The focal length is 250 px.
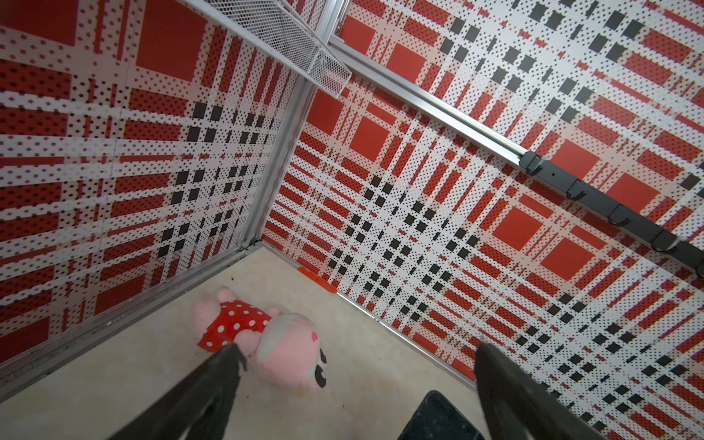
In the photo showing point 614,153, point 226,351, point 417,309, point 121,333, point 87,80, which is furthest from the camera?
point 417,309

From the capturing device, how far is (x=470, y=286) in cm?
58.7

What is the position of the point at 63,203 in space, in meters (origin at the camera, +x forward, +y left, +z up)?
(0.262, 0.311, 0.014)

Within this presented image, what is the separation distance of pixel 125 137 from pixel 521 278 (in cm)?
71.9

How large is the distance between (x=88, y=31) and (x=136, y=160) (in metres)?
0.132

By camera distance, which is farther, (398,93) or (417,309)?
(417,309)

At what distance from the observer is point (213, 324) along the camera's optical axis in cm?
33.0

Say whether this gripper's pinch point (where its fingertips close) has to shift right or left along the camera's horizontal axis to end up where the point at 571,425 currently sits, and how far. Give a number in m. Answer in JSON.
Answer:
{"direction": "right", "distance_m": 0.052}

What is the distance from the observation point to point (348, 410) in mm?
392

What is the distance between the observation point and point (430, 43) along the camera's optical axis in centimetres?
47.6

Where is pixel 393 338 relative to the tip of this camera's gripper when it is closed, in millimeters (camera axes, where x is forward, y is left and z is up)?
(488, -87, -216)

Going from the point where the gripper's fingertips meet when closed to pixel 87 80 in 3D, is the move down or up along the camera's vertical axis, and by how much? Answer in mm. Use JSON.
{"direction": "up", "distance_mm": 170}

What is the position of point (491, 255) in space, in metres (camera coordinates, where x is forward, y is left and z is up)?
(0.554, -0.300, -0.080)

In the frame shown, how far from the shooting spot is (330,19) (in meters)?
0.480

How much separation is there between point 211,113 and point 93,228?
20.2cm

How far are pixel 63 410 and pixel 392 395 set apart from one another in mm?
435

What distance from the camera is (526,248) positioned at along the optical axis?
531 millimetres

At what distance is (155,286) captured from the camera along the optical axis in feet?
1.485

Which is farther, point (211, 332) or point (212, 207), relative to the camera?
point (212, 207)

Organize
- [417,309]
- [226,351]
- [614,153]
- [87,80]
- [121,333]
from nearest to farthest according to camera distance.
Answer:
[226,351] → [87,80] → [121,333] → [614,153] → [417,309]

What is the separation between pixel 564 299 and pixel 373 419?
46.8cm

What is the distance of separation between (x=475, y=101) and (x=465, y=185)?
154 mm

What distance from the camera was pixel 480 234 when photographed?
549 millimetres

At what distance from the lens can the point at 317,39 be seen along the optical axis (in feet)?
1.395

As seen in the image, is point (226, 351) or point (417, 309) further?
point (417, 309)

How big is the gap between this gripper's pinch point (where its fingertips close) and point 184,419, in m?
0.053

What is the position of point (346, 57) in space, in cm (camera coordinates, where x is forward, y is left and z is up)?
(49.4, 2.2, 29.9)
